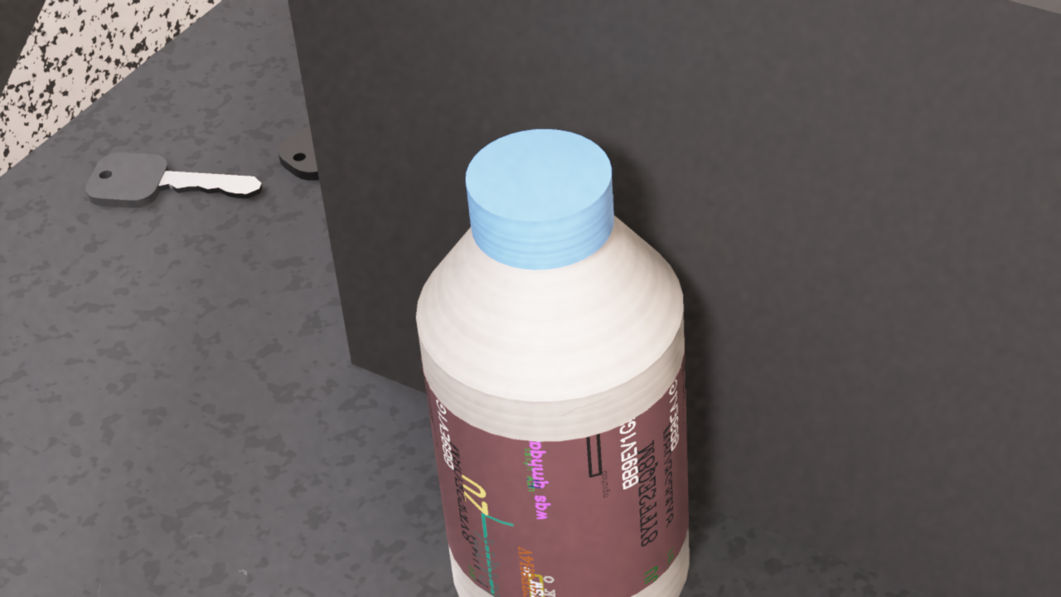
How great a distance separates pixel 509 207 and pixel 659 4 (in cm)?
5.1

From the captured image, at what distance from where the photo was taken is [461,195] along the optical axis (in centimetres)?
49.1

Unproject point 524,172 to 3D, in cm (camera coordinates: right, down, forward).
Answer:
(-0.1, -2.6, 42.4)

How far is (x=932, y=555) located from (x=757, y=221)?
9.6 cm

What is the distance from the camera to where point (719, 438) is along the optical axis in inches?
19.48

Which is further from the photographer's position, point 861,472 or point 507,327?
point 861,472

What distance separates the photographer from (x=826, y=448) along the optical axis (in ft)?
1.56

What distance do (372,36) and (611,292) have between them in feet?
0.30

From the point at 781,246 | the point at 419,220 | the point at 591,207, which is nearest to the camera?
the point at 591,207

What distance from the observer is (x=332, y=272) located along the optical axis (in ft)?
1.93

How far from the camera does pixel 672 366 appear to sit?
1.451 feet

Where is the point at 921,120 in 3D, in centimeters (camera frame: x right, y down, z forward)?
(7.6, -3.5, 40.1)

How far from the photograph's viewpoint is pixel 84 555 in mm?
516

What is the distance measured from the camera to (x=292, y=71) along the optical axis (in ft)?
2.17

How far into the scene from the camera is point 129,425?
1.800 ft

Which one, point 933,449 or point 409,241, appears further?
point 409,241

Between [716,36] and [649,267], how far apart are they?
0.175 feet
